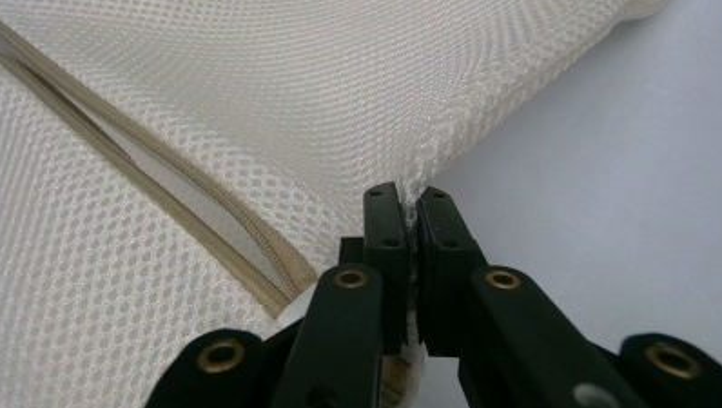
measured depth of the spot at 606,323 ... 14 centimetres
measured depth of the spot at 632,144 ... 17 centimetres
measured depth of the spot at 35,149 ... 16 centimetres
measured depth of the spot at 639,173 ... 16 centimetres
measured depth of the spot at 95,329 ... 11 centimetres
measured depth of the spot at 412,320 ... 8 centimetres
